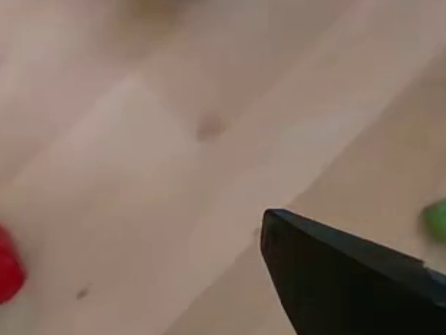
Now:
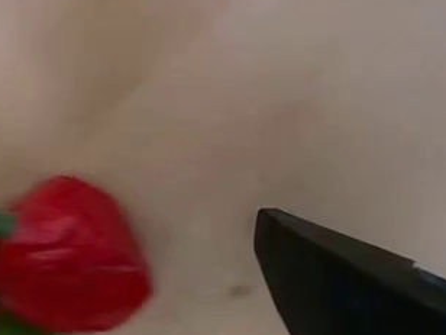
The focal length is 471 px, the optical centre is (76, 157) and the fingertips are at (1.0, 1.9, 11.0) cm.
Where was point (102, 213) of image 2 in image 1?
[0, 235]
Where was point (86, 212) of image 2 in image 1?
out of view
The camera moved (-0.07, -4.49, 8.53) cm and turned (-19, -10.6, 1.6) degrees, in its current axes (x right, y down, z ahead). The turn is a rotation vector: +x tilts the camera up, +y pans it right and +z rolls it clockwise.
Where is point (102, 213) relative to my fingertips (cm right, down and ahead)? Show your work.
Same point in image 1: (0, 235)
Lens distortion: small
Without the rotation = (0, 235) rotated by (19, 10.6, -1.6) degrees = (89, 78)
Shift in y = 78 - 213 = -135 px
Pixels from centre = 78 - 157 = -79 px
Depth = (focal length * move down - pixels from centre * move ahead) / shift = (471 * (-4.49) - (-79) * 8.53) / (-135) = (-2114.79 - (-673.87)) / (-135) = -1440.92 / (-135) = 10.7 cm
Right of the camera = (x - centre x) * depth / focal length = (102 - 76) * 10.7 / 471 = 0.6 cm
Down from the camera = (y - centre y) * depth / focal length = (213 - 157) * 10.7 / 471 = 1.3 cm
Offset = (right, down, depth) - fingertips = (0.6, 1.3, 10.7) - (1.0, 1.9, 11.0) = (-0.4, -0.6, -0.3) cm
Is that point where the fingertips would close? yes
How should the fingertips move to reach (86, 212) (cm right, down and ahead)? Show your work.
Same point in image 1: out of view, so can't triangulate
Estimated depth ~ 9.9 cm
Right of the camera = (x - centre x) * depth / focal length = (86 - 76) * 9.9 / 471 = 0.2 cm
Down from the camera = (y - centre y) * depth / focal length = (212 - 157) * 9.9 / 471 = 1.2 cm
Offset = (right, down, depth) - fingertips = (0.2, 1.2, 9.9) - (1.0, 1.9, 11.0) = (-0.8, -0.7, -1.1) cm
Is that point where the fingertips would close? maybe
